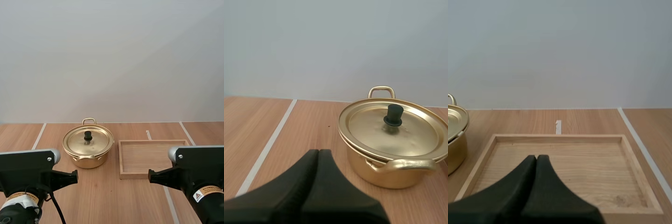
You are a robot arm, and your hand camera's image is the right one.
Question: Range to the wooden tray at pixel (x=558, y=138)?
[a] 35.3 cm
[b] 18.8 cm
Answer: [a] 35.3 cm

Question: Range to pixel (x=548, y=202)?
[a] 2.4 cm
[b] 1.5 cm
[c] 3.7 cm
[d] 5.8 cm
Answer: [d] 5.8 cm

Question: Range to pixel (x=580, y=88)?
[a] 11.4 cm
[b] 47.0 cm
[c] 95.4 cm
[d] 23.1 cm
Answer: [b] 47.0 cm

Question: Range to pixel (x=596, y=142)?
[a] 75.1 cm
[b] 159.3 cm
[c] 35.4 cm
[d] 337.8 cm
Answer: [c] 35.4 cm

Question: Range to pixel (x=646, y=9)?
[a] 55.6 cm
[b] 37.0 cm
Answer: [b] 37.0 cm

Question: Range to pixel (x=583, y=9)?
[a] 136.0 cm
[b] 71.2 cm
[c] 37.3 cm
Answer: [c] 37.3 cm

